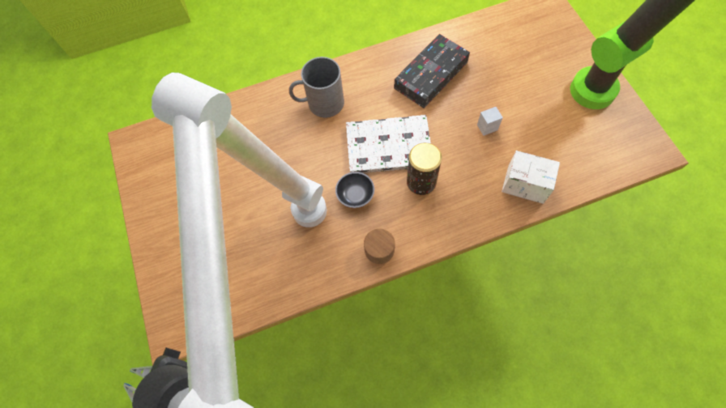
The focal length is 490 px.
(1) From where this photo was taken, how far away is the mug at (321, 77)? Give it in mm. Number only.
Solution: 1158
(2) How far is the box at (431, 70) from the can at (423, 168)? Give it in mm. Number only.
Solution: 318
(3) Can you tell how far the can at (423, 168) is from the camera? Give it in mm. Number only.
Solution: 964
